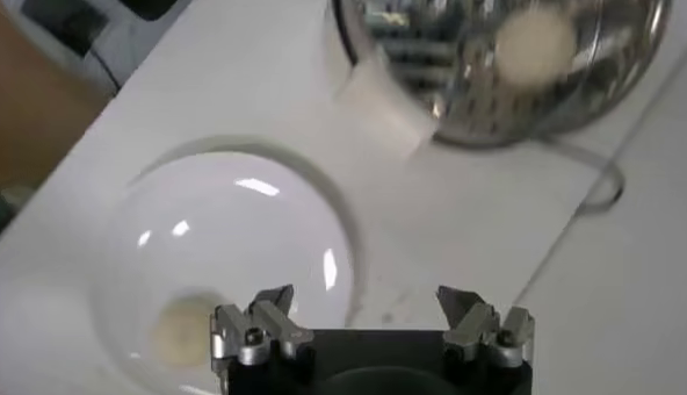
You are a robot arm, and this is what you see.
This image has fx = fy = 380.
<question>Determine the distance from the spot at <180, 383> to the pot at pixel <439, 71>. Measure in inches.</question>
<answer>18.7 inches</answer>
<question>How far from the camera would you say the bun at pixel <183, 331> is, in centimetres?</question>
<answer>46.7 centimetres</answer>
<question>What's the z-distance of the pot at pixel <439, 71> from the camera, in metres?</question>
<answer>0.365 metres</answer>
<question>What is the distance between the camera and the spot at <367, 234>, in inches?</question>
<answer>20.3 inches</answer>
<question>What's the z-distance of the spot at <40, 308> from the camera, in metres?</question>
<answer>0.453 metres</answer>
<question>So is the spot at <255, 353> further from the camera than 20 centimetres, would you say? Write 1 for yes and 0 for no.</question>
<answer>0</answer>
